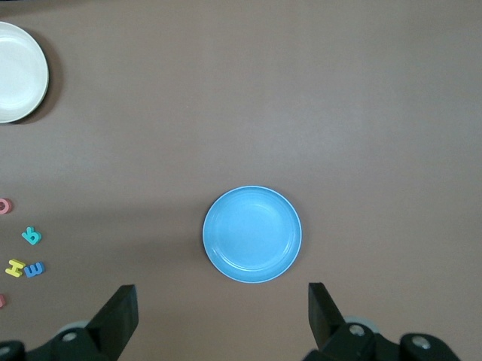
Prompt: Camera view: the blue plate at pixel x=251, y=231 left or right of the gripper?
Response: Right.

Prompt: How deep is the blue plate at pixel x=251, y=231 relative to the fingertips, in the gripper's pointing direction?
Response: About 425 mm.

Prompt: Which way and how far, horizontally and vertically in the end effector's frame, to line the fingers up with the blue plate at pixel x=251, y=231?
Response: 34 mm right; 91 mm down.

